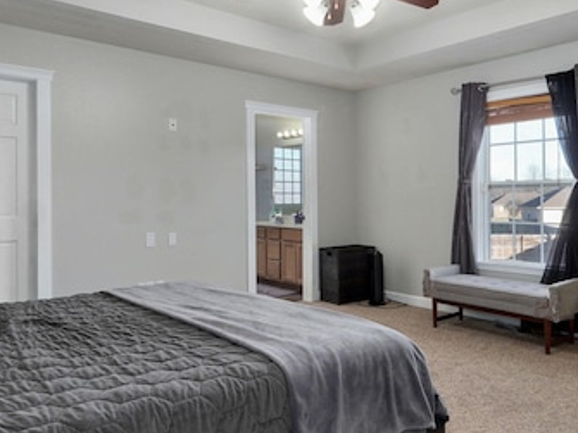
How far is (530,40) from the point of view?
4.18m

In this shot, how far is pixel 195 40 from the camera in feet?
14.2

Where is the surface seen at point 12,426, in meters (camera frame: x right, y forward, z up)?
(-0.67, 1.40, -0.51)

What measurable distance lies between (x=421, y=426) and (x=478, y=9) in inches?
133

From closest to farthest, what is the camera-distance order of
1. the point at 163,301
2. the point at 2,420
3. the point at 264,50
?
the point at 2,420, the point at 163,301, the point at 264,50

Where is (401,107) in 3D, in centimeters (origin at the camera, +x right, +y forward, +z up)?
(124, 573, 120)

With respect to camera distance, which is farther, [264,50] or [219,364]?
[264,50]

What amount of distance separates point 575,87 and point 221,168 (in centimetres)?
321

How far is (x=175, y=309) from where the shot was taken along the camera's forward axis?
262 cm

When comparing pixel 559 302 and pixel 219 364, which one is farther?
pixel 559 302

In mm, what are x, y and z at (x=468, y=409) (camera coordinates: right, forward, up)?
(1009, 2951, -1076)

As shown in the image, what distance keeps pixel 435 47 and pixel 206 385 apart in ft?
12.4

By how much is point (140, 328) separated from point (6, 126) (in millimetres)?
2661

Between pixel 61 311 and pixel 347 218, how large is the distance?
3.99 meters

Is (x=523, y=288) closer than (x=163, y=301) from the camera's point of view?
No

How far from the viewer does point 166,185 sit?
4.87 meters

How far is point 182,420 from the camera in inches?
61.3

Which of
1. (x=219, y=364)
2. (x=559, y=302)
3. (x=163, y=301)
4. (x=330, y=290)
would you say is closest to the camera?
(x=219, y=364)

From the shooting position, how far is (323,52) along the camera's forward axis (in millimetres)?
5039

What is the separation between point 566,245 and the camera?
13.7ft

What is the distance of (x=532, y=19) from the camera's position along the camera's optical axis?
3764 mm

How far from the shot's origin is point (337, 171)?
6140 mm

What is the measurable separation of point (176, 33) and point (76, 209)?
1594mm
